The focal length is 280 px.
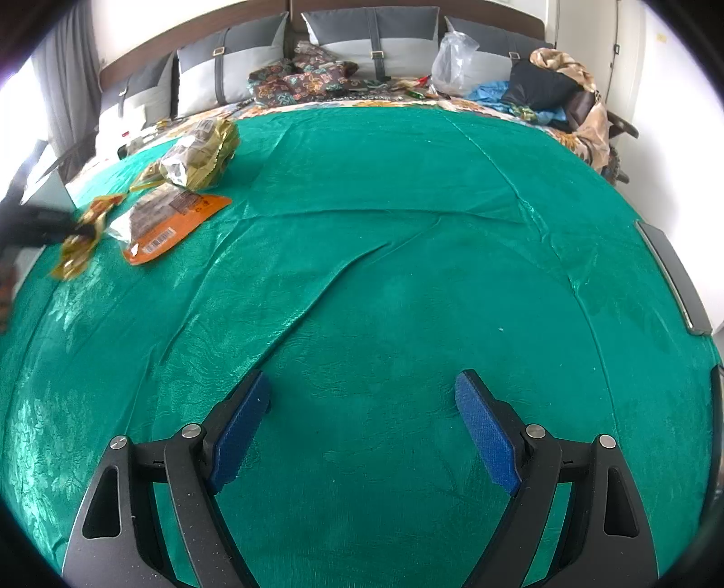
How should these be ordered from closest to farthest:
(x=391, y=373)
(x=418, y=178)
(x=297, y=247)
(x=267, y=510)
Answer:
(x=267, y=510)
(x=391, y=373)
(x=297, y=247)
(x=418, y=178)

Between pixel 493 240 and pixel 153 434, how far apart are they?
0.764ft

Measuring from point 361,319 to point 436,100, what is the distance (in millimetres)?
943

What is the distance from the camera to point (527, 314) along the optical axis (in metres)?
0.134

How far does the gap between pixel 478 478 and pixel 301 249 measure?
0.156m

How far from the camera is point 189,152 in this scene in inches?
7.38

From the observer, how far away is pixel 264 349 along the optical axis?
12.8 cm

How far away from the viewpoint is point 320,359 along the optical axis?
12.4 cm

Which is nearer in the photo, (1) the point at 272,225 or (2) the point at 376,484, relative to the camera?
(2) the point at 376,484

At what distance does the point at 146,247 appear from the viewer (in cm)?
17.6

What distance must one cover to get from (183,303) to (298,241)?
85 millimetres

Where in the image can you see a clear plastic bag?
(452, 63)

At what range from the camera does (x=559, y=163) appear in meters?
0.281

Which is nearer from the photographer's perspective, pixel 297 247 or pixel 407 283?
pixel 407 283

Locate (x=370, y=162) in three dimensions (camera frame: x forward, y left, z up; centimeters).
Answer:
(24.5, -1.3, 13.1)

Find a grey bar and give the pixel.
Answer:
(674, 276)

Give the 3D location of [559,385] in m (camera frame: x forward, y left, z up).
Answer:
(0.107, -0.102, -0.044)

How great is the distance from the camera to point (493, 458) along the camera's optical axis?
6.8 cm

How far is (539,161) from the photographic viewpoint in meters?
0.273
